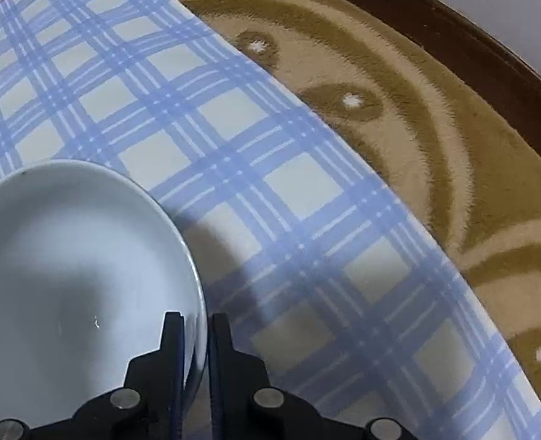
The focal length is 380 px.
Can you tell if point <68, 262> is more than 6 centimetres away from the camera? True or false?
true
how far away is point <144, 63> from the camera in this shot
approximately 21.7 centimetres
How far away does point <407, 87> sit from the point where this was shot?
approximately 22.3 centimetres
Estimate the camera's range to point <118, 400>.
approximately 7.1 centimetres
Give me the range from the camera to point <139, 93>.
approximately 20.6 centimetres
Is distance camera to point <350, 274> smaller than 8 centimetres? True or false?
false
